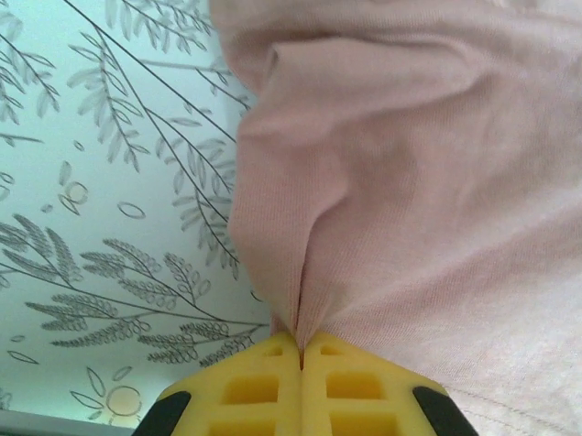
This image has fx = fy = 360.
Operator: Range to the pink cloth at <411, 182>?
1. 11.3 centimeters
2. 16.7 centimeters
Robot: 1
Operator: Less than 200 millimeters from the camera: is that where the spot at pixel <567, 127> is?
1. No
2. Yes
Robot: 2
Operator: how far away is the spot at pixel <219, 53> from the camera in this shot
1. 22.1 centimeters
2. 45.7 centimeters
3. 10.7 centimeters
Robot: 3
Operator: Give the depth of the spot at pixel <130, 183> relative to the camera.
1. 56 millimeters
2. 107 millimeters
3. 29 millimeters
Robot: 2
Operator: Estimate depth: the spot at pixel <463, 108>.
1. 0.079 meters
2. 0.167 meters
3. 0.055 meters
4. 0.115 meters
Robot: 4
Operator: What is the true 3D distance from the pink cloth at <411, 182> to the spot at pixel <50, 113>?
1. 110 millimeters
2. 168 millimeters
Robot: 1
